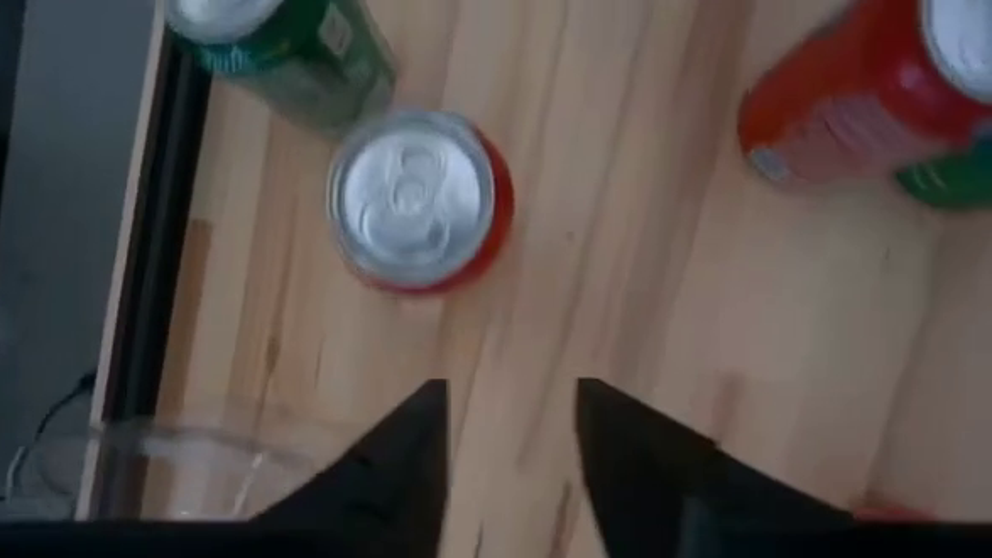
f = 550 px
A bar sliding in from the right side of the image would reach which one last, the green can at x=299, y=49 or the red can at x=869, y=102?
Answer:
the green can
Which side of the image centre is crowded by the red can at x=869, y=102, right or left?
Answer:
right
